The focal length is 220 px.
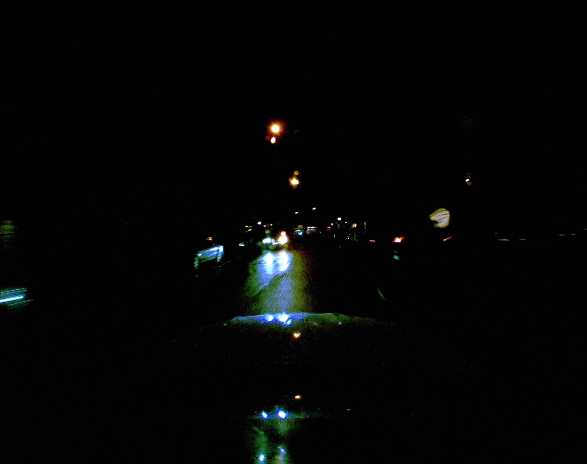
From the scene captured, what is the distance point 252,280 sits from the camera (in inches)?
277

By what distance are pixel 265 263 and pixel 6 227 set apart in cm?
913

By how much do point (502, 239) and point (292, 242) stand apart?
112 feet

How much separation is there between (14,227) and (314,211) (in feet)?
142

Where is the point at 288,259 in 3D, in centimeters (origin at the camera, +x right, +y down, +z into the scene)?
(-49, 151, 1144)

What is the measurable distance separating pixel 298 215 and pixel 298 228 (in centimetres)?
275

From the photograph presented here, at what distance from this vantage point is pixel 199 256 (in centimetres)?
1032

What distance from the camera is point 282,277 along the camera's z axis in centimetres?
737

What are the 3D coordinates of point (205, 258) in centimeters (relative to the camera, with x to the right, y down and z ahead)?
(-446, 131, 1058)

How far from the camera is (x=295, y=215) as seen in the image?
47006 millimetres

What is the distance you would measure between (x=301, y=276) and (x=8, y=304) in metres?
6.11

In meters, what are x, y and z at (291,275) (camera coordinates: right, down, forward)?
(-0.20, 1.50, 7.47)

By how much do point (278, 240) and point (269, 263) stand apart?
10.3m

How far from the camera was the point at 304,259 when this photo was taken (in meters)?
10.9

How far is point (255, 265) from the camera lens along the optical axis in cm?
991

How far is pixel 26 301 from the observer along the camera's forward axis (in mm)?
3722

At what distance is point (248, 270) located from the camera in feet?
28.8

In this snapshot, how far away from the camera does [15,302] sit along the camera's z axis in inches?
140
